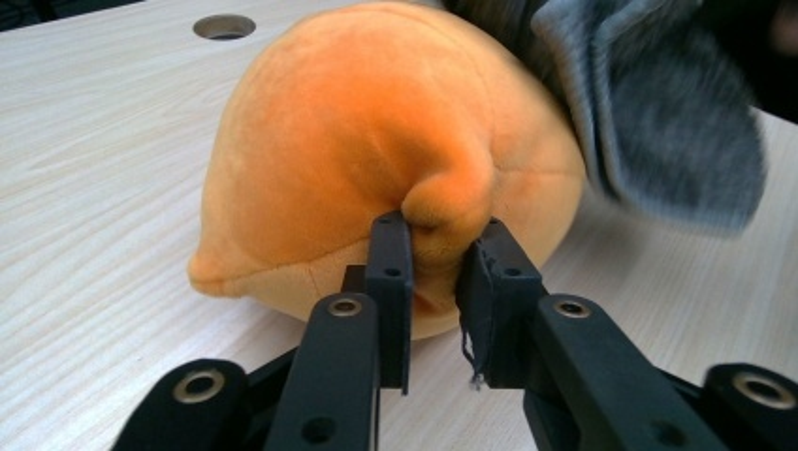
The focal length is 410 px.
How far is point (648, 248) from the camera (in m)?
0.220
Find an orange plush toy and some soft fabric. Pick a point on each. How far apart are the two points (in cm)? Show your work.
Orange plush toy: pixel (388, 115), depth ≈ 9.1 cm
Soft fabric: pixel (623, 55), depth ≈ 12.6 cm
Gap across the image ≈ 7.8 cm
Depth gap = 12.6 - 9.1 = 3.5 cm
Distance = √(gap across the image² + depth gap²) = √(7.8² + 3.5²) = 8.5 cm
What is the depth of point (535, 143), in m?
0.105
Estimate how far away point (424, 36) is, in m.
0.098
